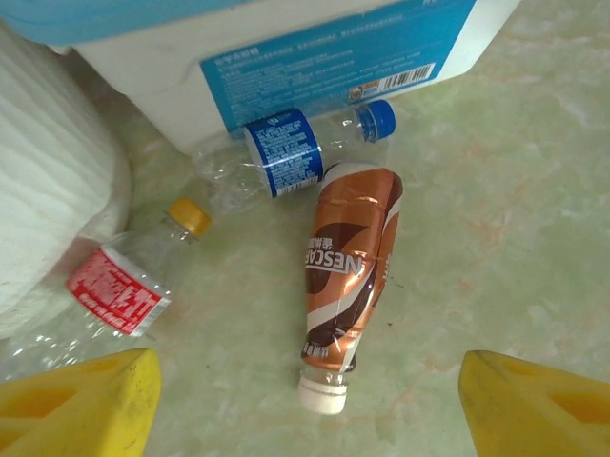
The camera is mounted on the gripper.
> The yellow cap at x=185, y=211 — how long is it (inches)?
1.1
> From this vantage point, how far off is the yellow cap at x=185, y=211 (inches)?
10.4
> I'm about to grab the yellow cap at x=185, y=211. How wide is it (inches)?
0.7
